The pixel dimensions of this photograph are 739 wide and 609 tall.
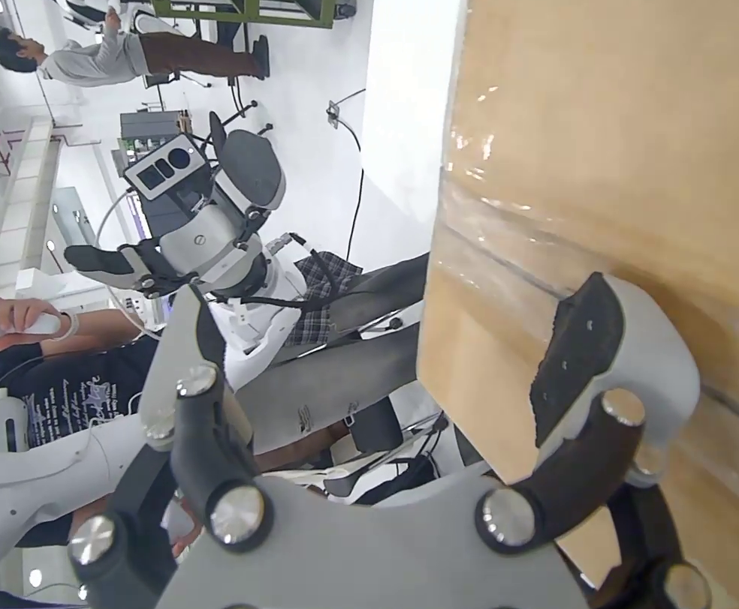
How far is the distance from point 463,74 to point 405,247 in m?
1.473

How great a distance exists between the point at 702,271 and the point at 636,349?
27mm

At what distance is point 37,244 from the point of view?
4.500 m

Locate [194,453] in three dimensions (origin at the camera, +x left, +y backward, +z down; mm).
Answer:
(35, -74, 29)

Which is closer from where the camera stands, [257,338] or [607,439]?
[607,439]

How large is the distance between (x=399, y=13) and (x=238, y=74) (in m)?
2.662

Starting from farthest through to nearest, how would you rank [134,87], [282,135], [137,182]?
[134,87]
[282,135]
[137,182]

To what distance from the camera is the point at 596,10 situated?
0.240ft

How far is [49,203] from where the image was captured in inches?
181.95

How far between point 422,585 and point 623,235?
0.088 meters

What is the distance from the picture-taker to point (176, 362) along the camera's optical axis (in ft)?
0.313

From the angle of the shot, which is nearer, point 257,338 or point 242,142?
point 242,142

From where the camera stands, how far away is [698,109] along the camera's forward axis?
0.063 meters

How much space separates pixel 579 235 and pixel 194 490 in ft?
0.362

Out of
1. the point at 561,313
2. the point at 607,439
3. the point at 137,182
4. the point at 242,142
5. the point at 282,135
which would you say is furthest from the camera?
the point at 282,135

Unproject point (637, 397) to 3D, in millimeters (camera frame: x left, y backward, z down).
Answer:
(-53, -68, 19)

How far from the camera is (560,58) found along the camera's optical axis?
0.277ft

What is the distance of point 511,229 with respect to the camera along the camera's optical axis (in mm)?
120

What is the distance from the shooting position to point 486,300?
5.82 inches

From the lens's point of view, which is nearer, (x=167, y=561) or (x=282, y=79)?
(x=167, y=561)

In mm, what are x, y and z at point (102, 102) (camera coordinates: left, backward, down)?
(3525, -4458, -2630)

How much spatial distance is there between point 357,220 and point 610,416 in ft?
6.309

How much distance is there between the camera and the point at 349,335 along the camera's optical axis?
0.887m
